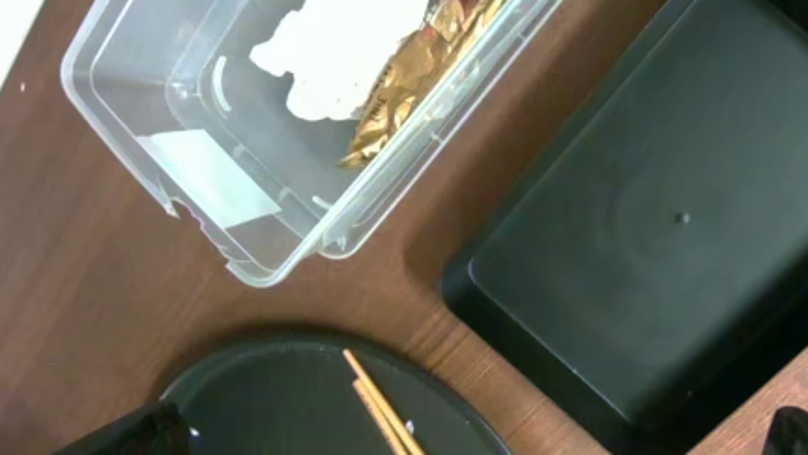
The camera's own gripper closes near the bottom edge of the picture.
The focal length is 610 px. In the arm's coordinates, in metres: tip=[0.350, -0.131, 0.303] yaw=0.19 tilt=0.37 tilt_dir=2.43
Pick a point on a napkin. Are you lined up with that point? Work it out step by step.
Napkin: at (346, 8)
Spot straight below the gripper: (588, 203)
Error right in the image ≈ -0.142 m
Error up in the image ≈ 0.118 m
Image right, in the arm's axes = (cos(yaw), sin(yaw)) = (cos(0.19), sin(0.19)) = (0.982, 0.189)
Image up, in the arm's axes = (-sin(yaw), cos(yaw)) = (-0.189, 0.982)
Move = error right · image right + error up · image up = -0.142 · (0.982, 0.189) + 0.118 · (-0.189, 0.982) = (-0.162, 0.089) m
Target = tip + move = (0.350, -0.131) + (-0.162, 0.089) = (0.188, -0.042) m
Distance to move = √((-0.162)² + 0.089²) = 0.185 m
Lined up (within 0.02 m)? 0.185 ≥ 0.02, so no
